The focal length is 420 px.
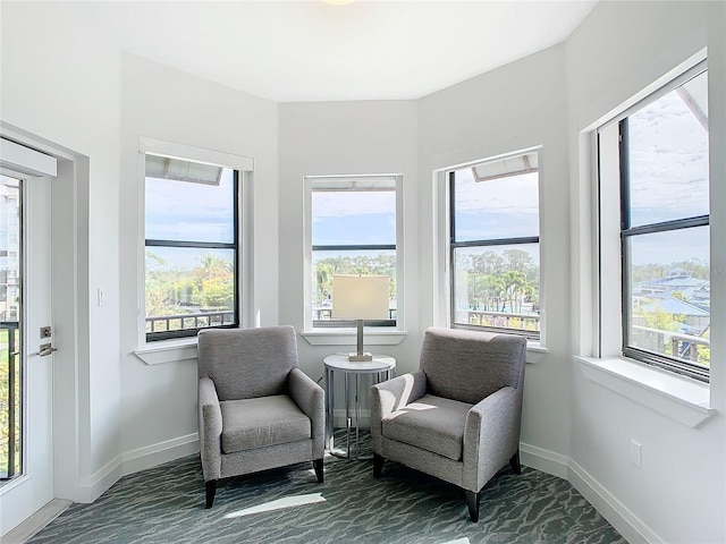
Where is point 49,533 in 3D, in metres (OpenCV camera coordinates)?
(-1.57, 1.31, 2.12)

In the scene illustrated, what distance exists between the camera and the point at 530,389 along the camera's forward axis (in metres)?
2.87

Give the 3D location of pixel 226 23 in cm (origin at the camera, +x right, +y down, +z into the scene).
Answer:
(-78, -142, 241)

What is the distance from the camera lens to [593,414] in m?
2.41

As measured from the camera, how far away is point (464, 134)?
3152 mm

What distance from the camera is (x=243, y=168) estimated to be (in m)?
3.31

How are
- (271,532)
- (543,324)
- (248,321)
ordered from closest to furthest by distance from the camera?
(271,532)
(543,324)
(248,321)

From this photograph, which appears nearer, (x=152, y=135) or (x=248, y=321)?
(x=152, y=135)

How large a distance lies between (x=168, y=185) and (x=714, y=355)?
3.27 meters

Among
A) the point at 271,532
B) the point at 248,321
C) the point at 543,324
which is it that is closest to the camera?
the point at 271,532

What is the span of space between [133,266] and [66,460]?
3.92ft

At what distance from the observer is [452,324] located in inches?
134

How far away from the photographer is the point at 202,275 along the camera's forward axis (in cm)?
325

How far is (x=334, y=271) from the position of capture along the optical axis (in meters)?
3.61

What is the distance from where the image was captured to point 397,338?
11.4 ft

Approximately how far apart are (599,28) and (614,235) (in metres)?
1.13

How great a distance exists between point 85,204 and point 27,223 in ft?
0.95

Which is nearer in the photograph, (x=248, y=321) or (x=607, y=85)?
(x=607, y=85)

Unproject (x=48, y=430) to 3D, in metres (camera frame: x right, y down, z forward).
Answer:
(-1.78, 0.90, 2.39)

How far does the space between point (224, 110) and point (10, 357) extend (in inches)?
82.8

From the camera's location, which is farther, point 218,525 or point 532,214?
point 532,214

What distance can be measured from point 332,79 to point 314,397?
225cm

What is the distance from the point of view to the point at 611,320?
245 cm
